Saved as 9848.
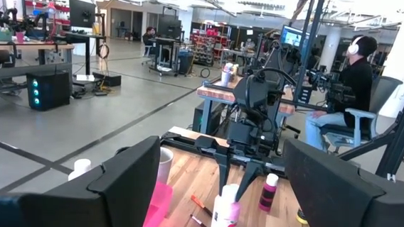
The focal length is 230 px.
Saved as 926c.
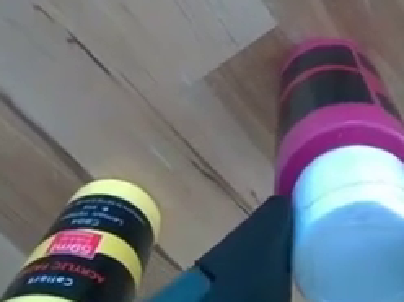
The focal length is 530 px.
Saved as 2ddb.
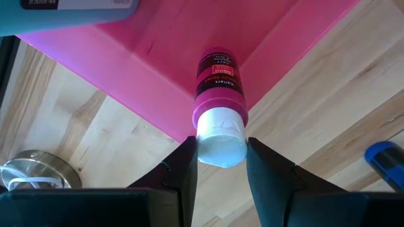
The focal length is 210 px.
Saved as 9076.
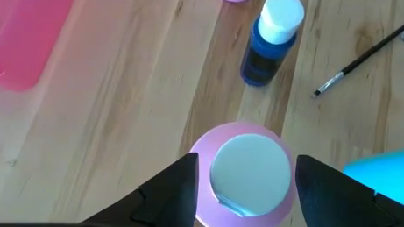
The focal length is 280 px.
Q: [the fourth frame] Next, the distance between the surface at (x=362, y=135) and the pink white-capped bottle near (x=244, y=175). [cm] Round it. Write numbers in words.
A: twenty-two centimetres
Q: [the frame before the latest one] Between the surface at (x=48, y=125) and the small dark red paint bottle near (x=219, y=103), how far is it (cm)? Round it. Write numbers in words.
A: twenty-four centimetres
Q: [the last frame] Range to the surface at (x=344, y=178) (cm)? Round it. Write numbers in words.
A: eight centimetres
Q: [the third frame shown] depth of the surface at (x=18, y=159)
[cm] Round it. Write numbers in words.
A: twenty-five centimetres
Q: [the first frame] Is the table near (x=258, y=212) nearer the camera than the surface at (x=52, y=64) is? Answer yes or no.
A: yes
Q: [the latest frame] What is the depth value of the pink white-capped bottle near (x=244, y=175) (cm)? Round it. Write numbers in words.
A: nine centimetres
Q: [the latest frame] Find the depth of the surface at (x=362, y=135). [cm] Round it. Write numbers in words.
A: twenty-six centimetres
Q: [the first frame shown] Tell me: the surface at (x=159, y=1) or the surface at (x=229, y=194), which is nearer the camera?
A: the surface at (x=229, y=194)
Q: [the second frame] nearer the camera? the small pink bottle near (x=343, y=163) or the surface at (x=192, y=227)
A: the small pink bottle near (x=343, y=163)
